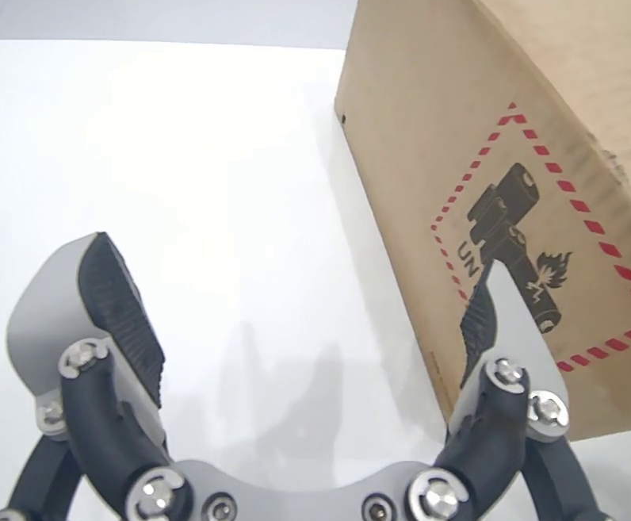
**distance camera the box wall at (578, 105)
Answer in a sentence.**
In this image, the depth of the box wall at (578, 105) is roughly 12.3 centimeters.

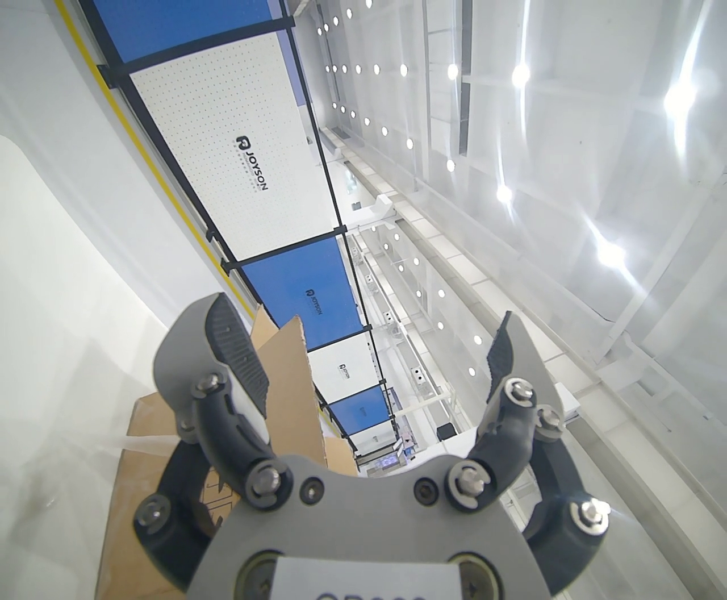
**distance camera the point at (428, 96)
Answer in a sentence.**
In this image, the depth of the point at (428, 96) is roughly 582.1 centimeters.

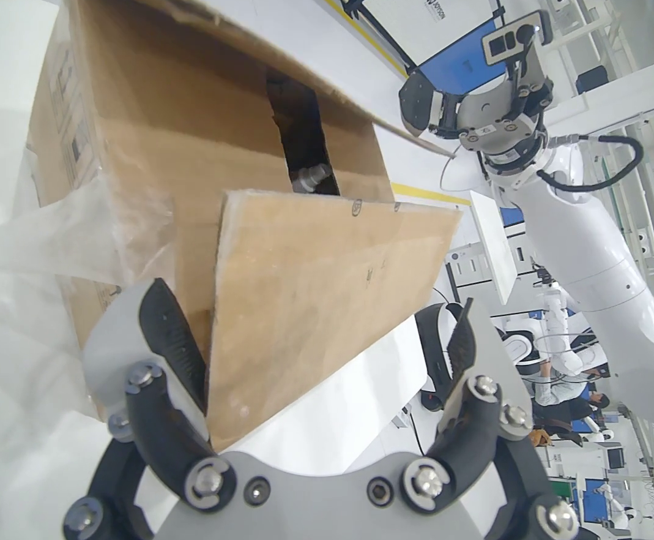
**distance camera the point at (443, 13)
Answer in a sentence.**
In this image, the depth of the point at (443, 13) is roughly 282.7 centimeters.

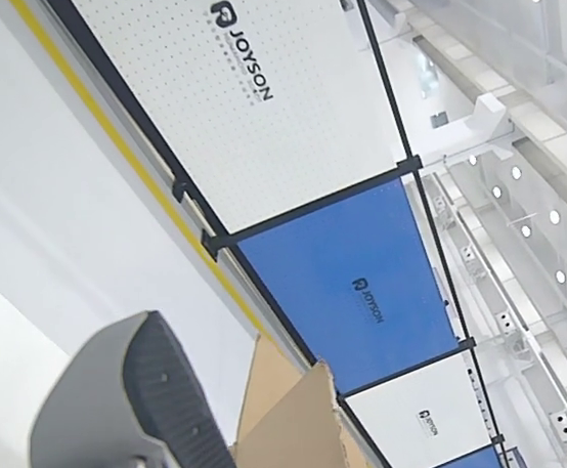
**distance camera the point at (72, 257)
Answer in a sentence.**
In this image, the depth of the point at (72, 257) is roughly 168.2 centimeters.

